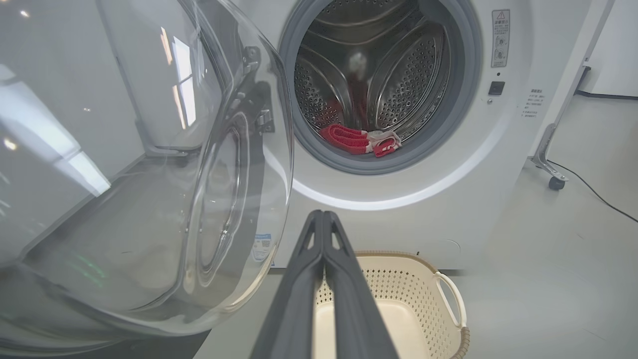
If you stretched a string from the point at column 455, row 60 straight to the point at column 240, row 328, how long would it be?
About 59.8 centimetres
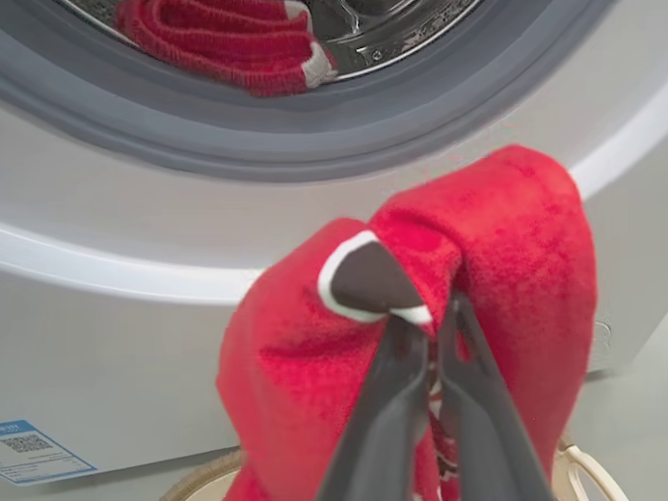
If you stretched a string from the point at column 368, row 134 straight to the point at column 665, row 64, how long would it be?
About 14.8 centimetres
